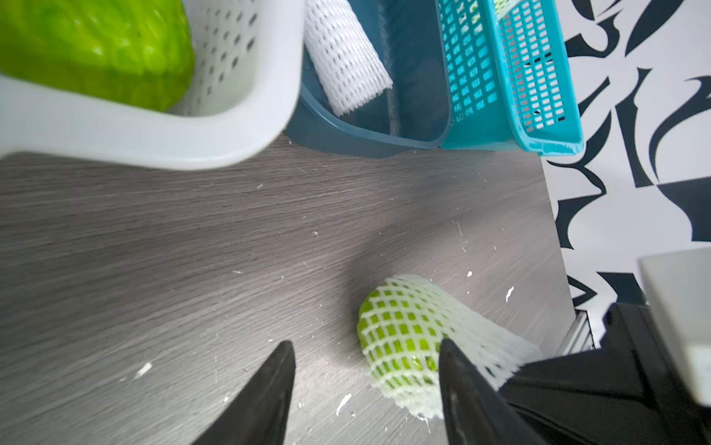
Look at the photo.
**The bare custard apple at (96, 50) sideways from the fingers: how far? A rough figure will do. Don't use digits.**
four inches left

